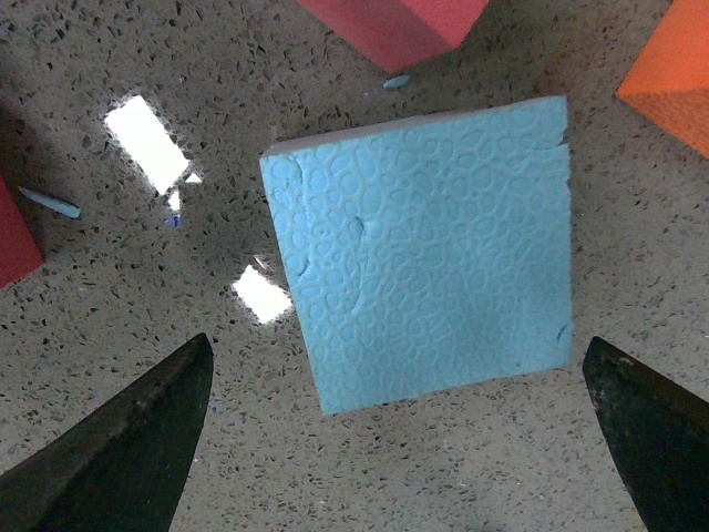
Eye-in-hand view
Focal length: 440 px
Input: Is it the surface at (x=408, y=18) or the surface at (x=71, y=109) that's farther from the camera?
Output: The surface at (x=71, y=109)
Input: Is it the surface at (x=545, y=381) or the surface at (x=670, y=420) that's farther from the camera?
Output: The surface at (x=545, y=381)
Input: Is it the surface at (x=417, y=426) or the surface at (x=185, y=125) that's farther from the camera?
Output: The surface at (x=417, y=426)
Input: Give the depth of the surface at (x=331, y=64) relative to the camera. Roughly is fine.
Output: 0.13 m
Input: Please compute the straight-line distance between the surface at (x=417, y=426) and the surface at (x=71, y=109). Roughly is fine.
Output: 0.16 m
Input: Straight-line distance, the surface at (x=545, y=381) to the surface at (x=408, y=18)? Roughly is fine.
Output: 0.15 m
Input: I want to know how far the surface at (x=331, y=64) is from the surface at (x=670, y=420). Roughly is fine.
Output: 0.12 m
